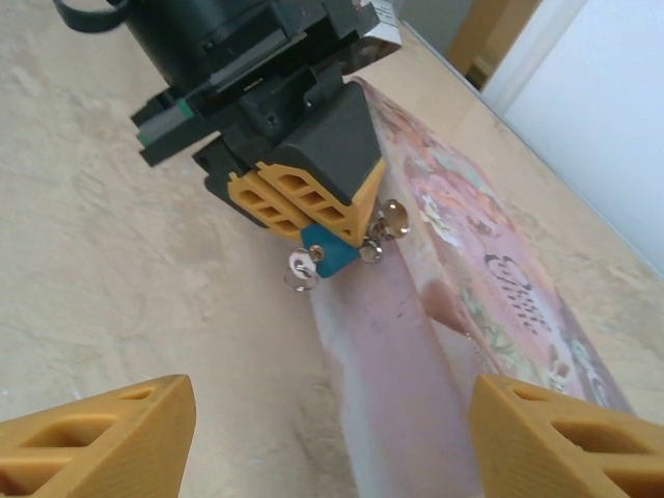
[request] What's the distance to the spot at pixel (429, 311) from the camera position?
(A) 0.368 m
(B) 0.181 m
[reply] (B)
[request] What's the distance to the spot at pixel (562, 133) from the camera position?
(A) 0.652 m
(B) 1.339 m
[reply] (A)
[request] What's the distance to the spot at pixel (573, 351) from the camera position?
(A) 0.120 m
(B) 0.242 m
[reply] (B)
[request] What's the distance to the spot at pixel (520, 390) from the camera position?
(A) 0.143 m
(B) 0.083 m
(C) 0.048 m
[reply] (B)
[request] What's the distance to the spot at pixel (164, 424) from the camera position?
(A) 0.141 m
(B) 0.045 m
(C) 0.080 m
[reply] (C)
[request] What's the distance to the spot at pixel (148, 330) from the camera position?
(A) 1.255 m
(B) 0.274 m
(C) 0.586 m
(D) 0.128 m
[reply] (B)
